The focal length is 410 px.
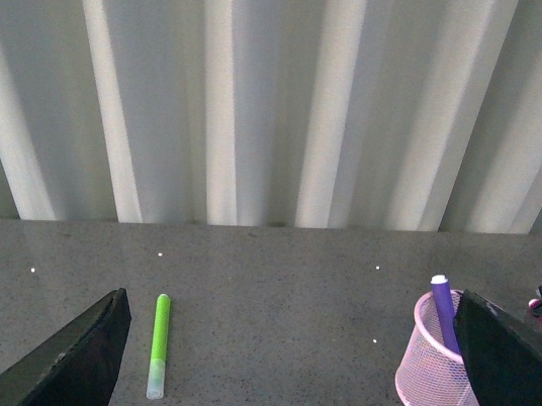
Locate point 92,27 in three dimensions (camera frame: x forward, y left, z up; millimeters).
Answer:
(480, 214, 210)

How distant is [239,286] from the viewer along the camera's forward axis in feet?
1.74

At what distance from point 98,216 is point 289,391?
46.0 cm

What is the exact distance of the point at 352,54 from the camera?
0.52 metres

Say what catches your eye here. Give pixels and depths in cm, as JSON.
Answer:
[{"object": "pink cup", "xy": [434, 379], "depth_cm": 35.2}]

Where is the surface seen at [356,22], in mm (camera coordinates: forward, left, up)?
(503, -103, 218)

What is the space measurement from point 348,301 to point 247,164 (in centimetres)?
24.3

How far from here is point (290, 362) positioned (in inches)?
16.73

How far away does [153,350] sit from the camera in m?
0.41

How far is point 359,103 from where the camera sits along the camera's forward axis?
1.863 ft

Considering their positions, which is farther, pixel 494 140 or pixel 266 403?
pixel 494 140

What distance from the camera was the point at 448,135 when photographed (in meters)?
0.60

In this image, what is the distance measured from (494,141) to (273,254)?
38.2cm

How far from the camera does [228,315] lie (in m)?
0.48

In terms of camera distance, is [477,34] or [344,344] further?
[477,34]

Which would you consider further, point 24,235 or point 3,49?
point 24,235

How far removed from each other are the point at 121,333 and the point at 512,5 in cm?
60.6

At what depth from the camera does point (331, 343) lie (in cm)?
45.4
